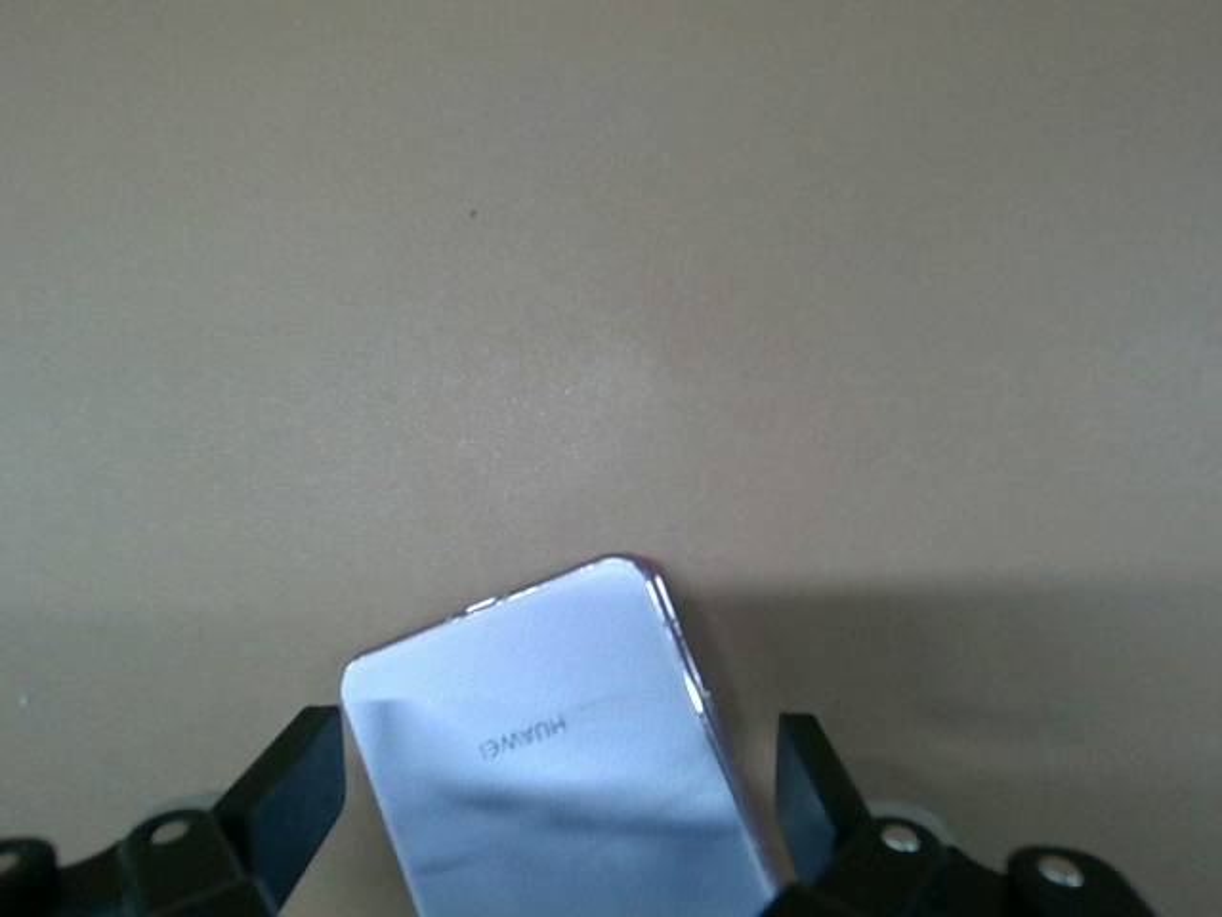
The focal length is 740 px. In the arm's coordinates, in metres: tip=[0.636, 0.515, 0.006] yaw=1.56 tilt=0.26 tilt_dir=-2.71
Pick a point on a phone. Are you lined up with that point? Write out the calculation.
Phone: at (556, 734)
Spot straight below the gripper: (567, 730)
Gap right in the image ≈ -0.001 m
Gap up in the image ≈ 0.002 m
Image right, in the arm's axes = (cos(yaw), sin(yaw)) = (cos(1.56), sin(1.56)) = (0.011, 1.000)
Image up, in the arm's axes = (-sin(yaw), cos(yaw)) = (-1.000, 0.011)
Move = gap right × image right + gap up × image up = -0.001 × (0.011, 1.000) + 0.002 × (-1.000, 0.011) = (-0.002, -0.001) m
New position = tip + move = (0.636, 0.515) + (-0.002, -0.001) = (0.634, 0.514) m
Distance to move = √((-0.002)² + (-0.001)²) = 0.002 m
Lined up (within 0.02 m)? 0.002 < 0.02, so yes
